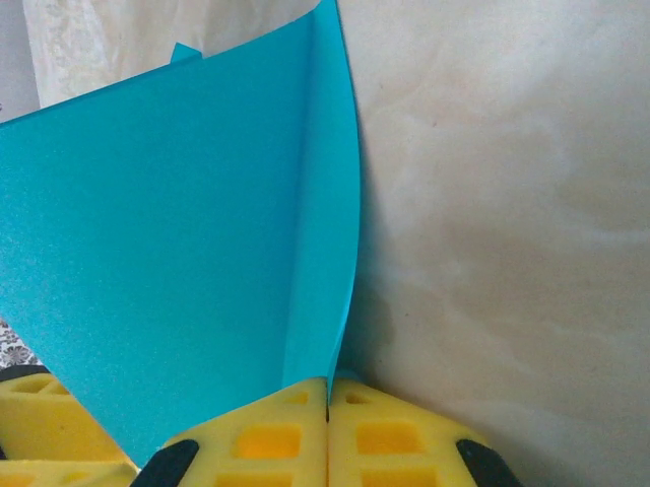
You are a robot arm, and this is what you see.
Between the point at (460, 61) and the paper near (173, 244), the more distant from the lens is the paper near (173, 244).
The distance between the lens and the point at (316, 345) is 99 mm.
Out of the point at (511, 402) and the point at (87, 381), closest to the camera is the point at (511, 402).
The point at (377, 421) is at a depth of 70 mm.
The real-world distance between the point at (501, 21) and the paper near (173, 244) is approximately 84 mm.
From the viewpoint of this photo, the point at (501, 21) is 57 mm away.
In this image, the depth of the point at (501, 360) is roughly 65 mm.
